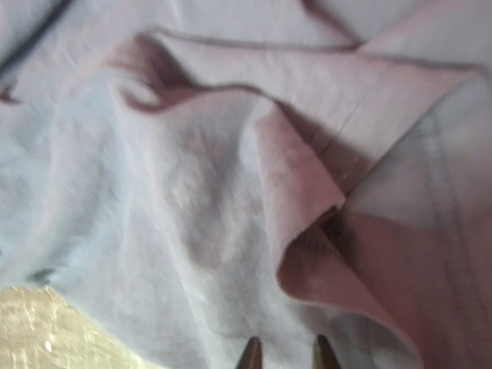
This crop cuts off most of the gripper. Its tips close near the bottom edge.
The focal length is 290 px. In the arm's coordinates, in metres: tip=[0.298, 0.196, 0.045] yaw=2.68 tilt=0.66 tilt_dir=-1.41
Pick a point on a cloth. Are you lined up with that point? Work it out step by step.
Cloth: at (365, 144)
Where the gripper would land if it went straight down: (292, 339)
Gap right in the image ≈ 0.028 m
Gap up in the image ≈ 0.065 m
Image right, in the arm's axes = (cos(yaw), sin(yaw)) = (cos(2.68), sin(2.68)) = (-0.895, 0.445)
Image up, in the arm's axes = (-sin(yaw), cos(yaw)) = (-0.445, -0.895)
Move = gap right × image right + gap up × image up = 0.028 × (-0.895, 0.445) + 0.065 × (-0.445, -0.895) = (-0.054, -0.046) m
Target = tip + move = (0.298, 0.196) + (-0.054, -0.046) = (0.244, 0.150) m
Distance to move = √((-0.054)² + (-0.046)²) = 0.071 m
Lined up (within 0.02 m)? 0.071 ≥ 0.02, so no
